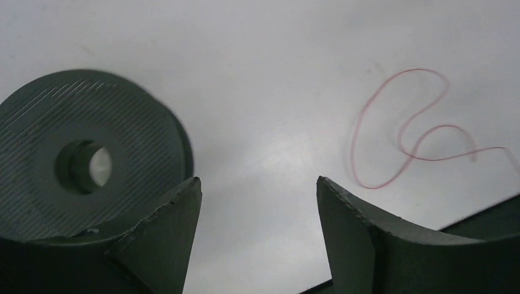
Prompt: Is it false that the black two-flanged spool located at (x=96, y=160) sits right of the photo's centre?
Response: yes

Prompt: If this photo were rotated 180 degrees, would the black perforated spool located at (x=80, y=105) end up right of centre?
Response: yes

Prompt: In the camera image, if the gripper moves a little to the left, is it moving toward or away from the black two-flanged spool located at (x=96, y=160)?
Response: toward

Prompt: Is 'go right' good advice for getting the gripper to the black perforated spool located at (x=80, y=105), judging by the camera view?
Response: no

